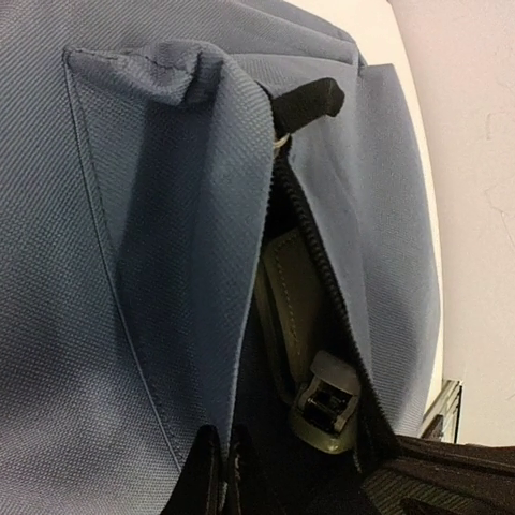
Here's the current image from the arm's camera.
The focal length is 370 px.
fingertips → the black main zipper: 1.9 inches
